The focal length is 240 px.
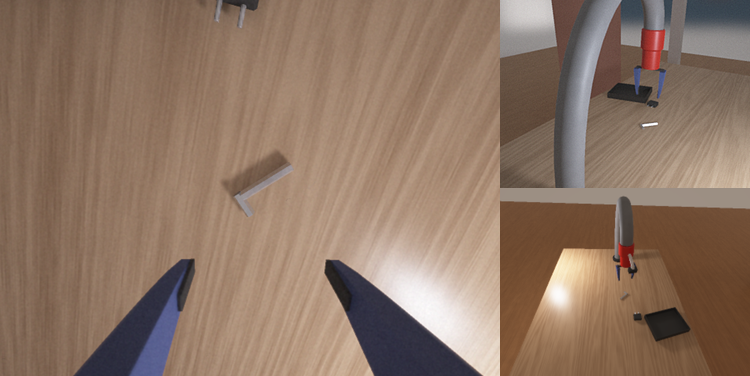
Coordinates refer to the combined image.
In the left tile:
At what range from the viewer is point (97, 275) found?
26.7 centimetres

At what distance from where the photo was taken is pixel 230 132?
8.82 inches

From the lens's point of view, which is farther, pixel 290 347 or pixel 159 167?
pixel 290 347

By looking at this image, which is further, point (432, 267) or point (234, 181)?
point (432, 267)

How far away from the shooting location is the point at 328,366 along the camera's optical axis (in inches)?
11.89

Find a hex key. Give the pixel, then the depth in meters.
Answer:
(260, 187), 0.229 meters

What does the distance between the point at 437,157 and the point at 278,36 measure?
0.612 feet

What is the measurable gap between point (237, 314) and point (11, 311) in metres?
0.265

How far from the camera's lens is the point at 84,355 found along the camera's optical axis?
298 millimetres

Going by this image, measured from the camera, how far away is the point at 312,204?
243 millimetres

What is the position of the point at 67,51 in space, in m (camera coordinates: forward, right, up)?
(0.206, -0.156, 0.116)

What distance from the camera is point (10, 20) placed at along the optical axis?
0.657ft

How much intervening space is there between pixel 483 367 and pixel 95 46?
55.8cm

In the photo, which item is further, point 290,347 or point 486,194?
point 290,347

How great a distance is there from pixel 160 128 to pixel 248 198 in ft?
0.352

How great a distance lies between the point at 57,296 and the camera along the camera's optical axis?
27.5 cm

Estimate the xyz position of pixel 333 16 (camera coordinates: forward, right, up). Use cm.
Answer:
(19.9, 6.8, 14.1)

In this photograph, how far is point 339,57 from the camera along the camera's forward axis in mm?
207
